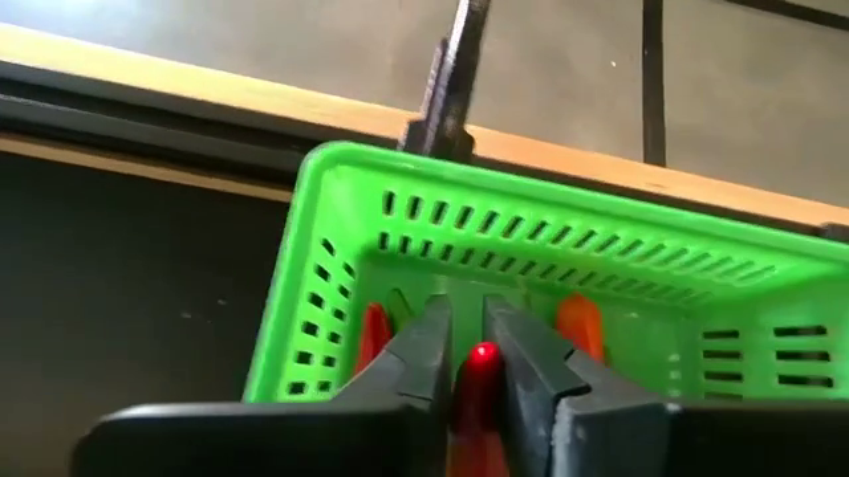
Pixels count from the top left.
Left or right of the claw is the green basket at [529, 251]? -> I'm going with right.
Robot, how far forward along the gripper's pointing direction is the green basket at [529, 251] from your fingertips, in cm? Roughly is fine. -> Something like 3 centimetres.
